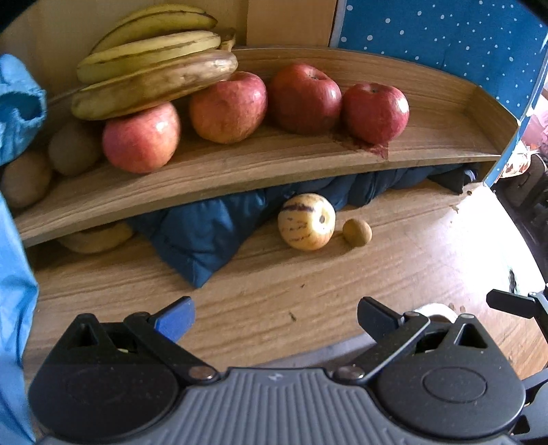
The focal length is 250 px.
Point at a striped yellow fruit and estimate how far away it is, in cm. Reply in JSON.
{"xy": [306, 221], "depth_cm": 19.7}
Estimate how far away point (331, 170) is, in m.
0.202
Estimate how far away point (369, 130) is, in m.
0.200
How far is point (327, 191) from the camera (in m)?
0.236
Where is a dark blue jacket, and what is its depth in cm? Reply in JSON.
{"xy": [206, 233], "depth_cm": 20.0}
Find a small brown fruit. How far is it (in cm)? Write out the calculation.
Position in the image: (357, 232)
Edges: (350, 219), (363, 246)
Size in pixels = √((363 - 350)² + (246 - 219)²) = 30 px
True size ≈ 2.8 cm
Distance = focal length · true size / size in pixels = 250 · 2.8 / 30 = 23.3 cm
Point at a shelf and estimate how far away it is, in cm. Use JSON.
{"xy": [445, 137], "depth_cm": 25.6}
